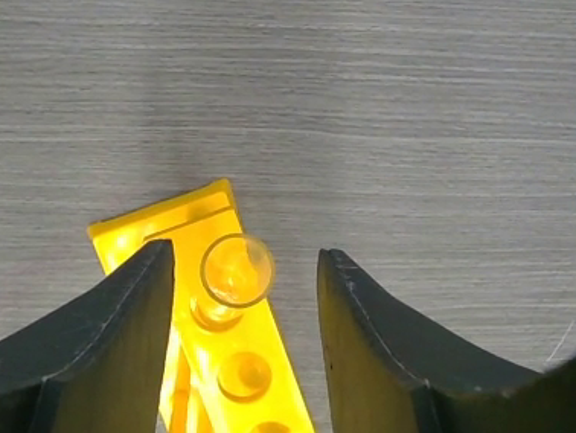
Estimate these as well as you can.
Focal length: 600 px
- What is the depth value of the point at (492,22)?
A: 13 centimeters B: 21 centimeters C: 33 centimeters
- C
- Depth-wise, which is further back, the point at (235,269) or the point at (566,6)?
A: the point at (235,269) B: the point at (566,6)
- B
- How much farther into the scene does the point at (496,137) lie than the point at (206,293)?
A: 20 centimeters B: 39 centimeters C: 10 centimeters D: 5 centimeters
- C
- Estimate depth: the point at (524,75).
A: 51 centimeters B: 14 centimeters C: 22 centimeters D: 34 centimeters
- D
